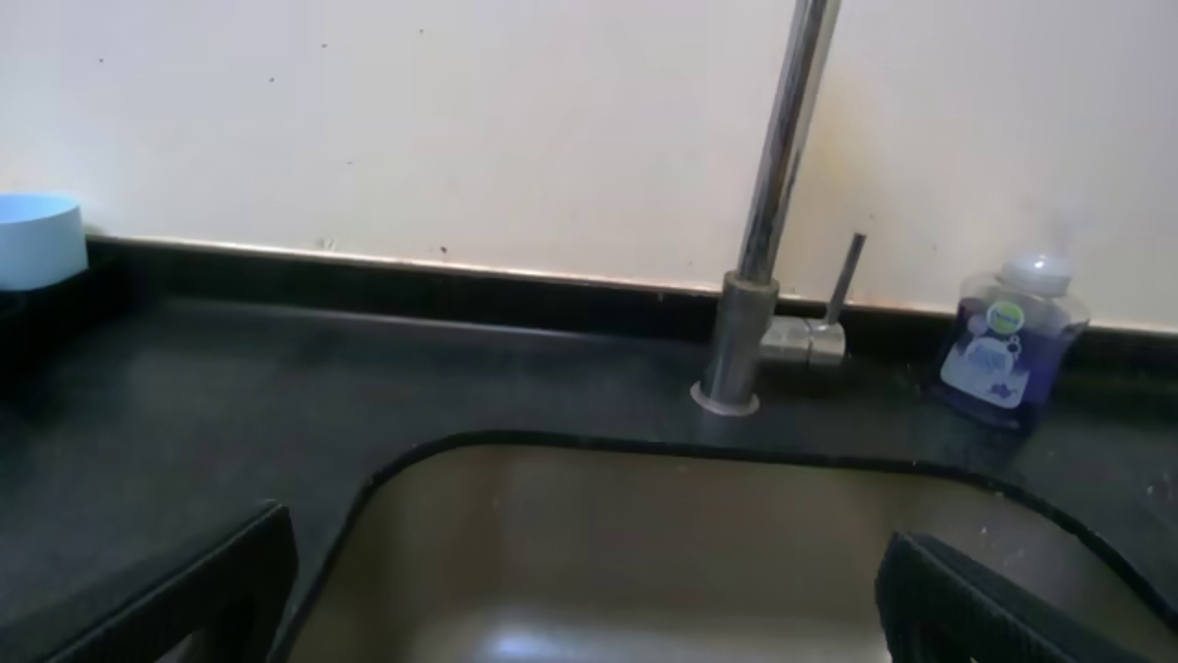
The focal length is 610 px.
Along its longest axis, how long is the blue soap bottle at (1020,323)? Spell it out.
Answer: five inches
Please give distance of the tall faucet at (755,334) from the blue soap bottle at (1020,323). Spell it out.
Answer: eight inches
